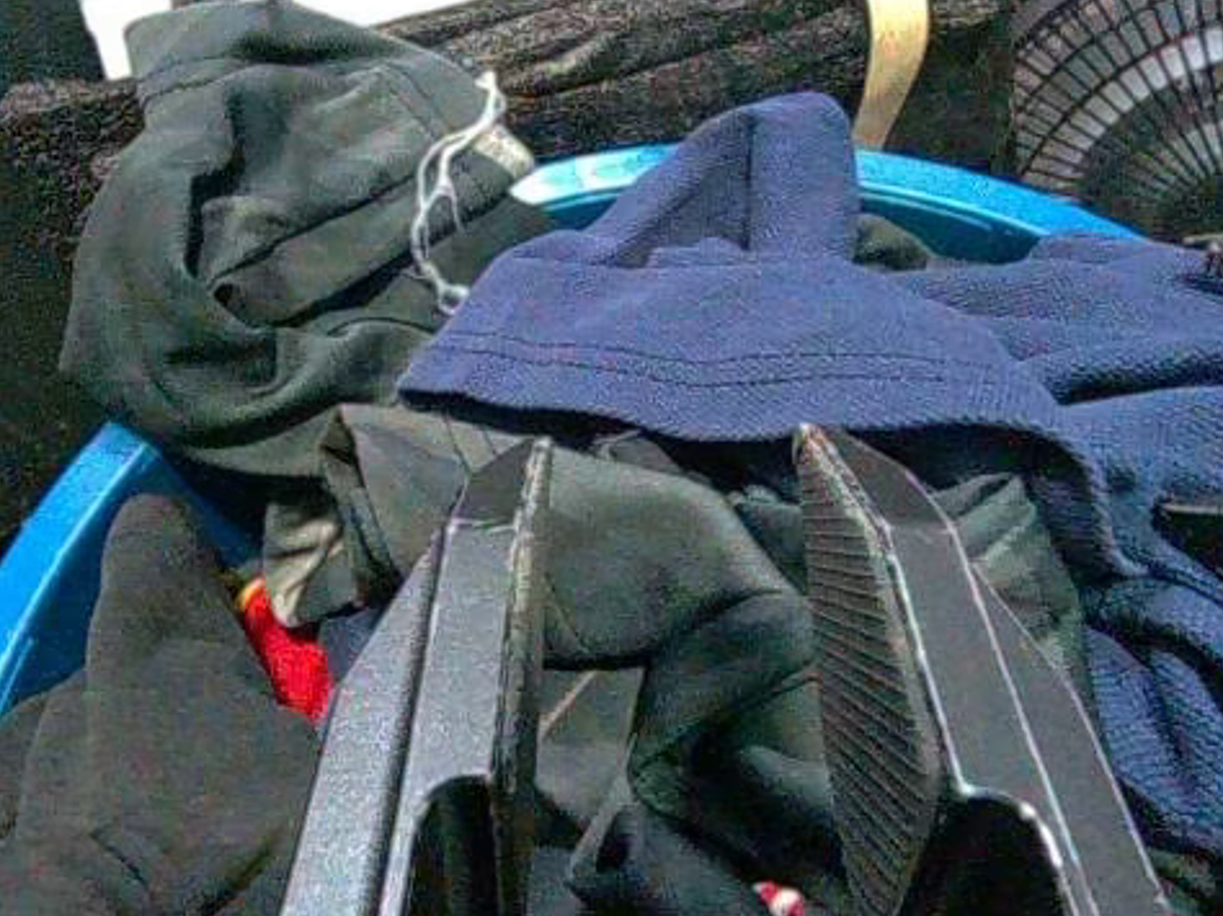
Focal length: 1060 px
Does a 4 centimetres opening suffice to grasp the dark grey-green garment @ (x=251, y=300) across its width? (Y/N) N
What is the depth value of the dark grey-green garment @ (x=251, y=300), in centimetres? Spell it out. twenty-one centimetres
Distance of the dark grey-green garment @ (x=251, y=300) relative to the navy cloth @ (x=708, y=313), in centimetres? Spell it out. nine centimetres
